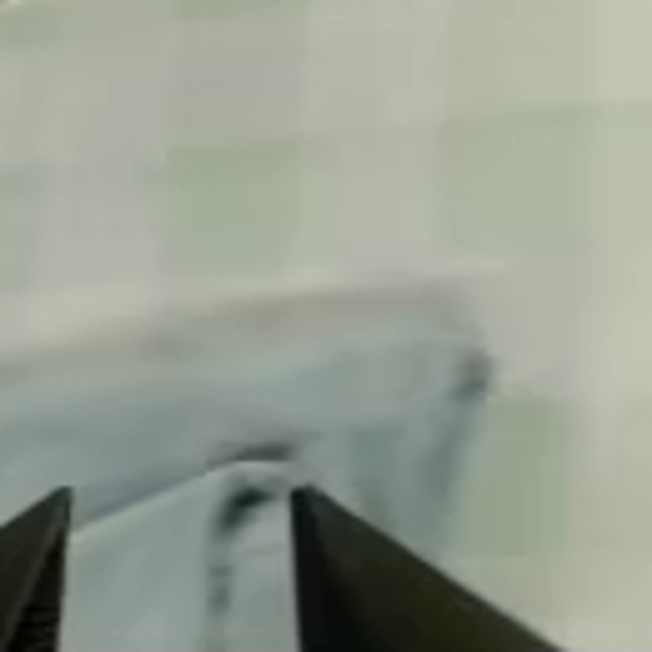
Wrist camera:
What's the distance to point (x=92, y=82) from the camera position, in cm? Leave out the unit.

33.2

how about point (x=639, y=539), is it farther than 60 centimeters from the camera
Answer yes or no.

no

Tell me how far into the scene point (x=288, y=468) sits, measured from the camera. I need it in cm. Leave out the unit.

30.5

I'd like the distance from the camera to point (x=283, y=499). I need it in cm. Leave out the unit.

30.4

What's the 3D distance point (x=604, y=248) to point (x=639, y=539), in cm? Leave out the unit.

7.1

